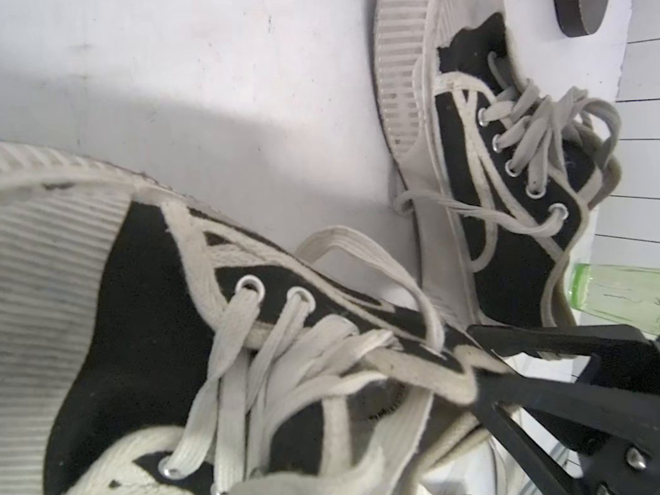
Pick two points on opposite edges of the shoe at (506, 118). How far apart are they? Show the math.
True size ≈ 10.5 cm
Edge pixels: (387, 140), (605, 101)
Size in the image = sqrt((605 - 387)^2 + (140 - 101)^2) = 221 px
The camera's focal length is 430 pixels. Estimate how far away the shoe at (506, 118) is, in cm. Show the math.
Distance from the camera = focal length * true size / size in the image = 430 * 10.5 / 221 = 20.4 cm
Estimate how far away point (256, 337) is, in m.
0.10
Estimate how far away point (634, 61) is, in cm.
65.4
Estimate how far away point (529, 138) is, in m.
0.21
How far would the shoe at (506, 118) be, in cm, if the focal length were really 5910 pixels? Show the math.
Distance from the camera = focal length * true size / size in the image = 5910 * 10.5 / 221 = 280.8 cm
